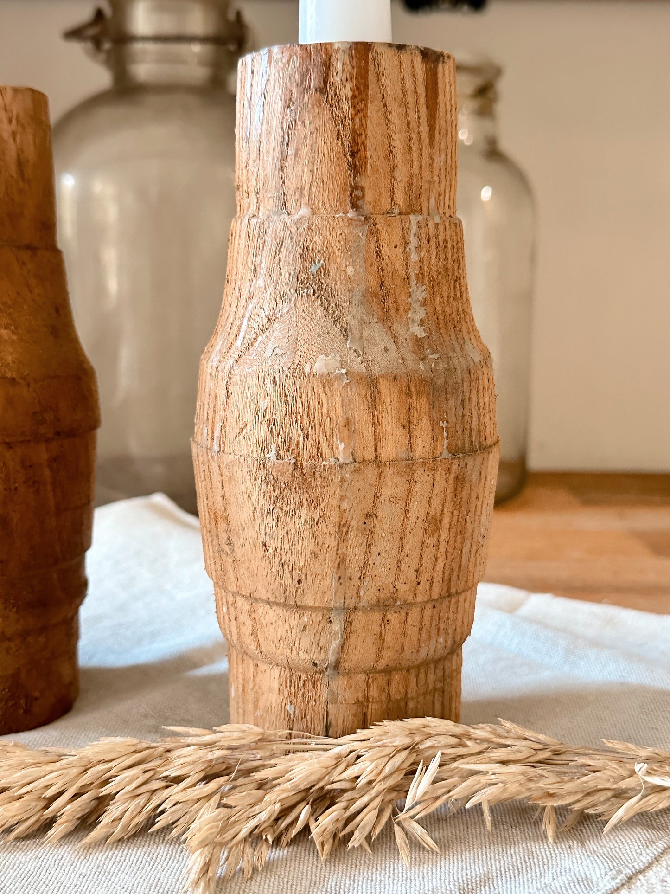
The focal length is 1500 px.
Determine whether the wooden candle holder @ 343,397 is narrower than 95 millimetres. Write 1 for yes and 0 for no.
1
whats closer to the camera the wooden candle holder @ 343,397 or the clear glass jar @ 496,261
wooden candle holder
real length of the wooden candle holder @ 343,397 in mm? A rough figure will do. Leave out the unit.
172
The length of the clear glass jar @ 496,261 is what in mm? A rough figure will do. Leave out the unit.
177
